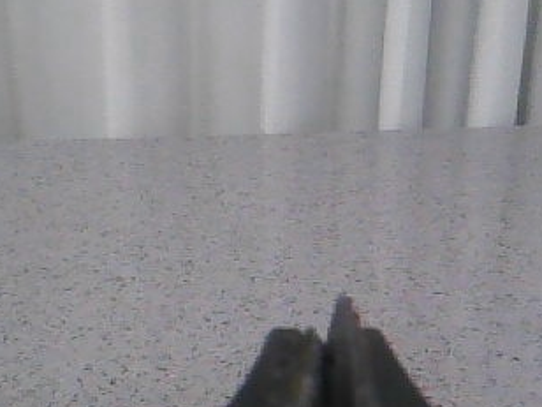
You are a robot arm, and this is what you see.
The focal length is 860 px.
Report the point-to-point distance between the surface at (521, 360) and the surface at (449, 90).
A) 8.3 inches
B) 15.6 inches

B) 15.6 inches

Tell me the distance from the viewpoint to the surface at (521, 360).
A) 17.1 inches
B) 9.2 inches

A) 17.1 inches

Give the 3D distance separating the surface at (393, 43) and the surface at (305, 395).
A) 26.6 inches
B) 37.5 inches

A) 26.6 inches

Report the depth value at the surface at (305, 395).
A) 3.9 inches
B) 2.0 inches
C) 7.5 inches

A) 3.9 inches

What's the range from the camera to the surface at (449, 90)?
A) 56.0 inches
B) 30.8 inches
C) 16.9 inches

B) 30.8 inches

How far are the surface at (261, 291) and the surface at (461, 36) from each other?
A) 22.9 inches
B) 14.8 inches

B) 14.8 inches

